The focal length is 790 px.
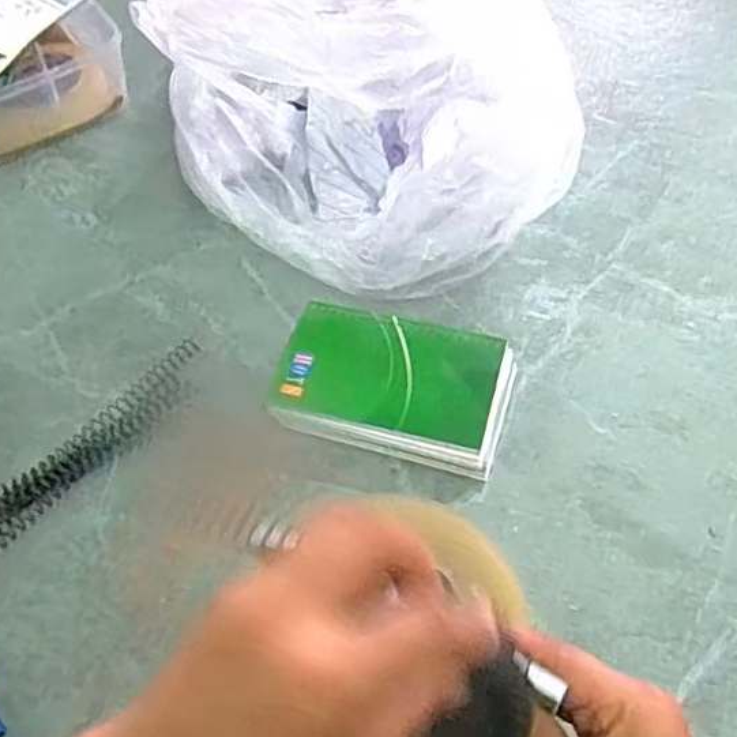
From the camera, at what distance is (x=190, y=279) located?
57.3cm

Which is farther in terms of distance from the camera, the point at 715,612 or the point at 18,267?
the point at 18,267

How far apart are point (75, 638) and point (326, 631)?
26.0 cm

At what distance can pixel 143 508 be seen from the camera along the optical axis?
47.2cm

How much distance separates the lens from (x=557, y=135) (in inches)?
18.49

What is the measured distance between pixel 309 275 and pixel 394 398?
0.132 m

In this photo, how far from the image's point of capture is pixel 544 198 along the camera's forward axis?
0.484 m

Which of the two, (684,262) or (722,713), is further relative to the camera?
(684,262)

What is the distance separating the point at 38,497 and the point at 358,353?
0.684ft

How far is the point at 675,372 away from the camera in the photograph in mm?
495

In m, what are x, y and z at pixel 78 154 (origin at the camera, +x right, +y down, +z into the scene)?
(-0.246, -0.182, 0.664)

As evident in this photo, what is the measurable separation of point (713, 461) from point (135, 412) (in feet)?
1.149

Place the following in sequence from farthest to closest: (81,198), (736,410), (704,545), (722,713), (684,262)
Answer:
(81,198) > (684,262) > (736,410) > (704,545) > (722,713)

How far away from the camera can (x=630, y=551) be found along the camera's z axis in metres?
0.432

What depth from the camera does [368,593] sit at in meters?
0.237

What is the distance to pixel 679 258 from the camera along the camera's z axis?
547 millimetres

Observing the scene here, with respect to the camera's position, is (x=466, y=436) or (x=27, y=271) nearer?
(x=466, y=436)

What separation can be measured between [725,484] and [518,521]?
12.0 cm

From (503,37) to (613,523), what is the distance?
29.3cm

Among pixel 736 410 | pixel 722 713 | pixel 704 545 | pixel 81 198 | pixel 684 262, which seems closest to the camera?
pixel 722 713

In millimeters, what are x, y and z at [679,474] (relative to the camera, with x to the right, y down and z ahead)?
(178, 60, 456)

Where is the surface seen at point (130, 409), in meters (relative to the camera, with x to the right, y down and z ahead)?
(-0.151, 0.025, 0.506)

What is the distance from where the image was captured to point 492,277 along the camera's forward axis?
55.0 cm
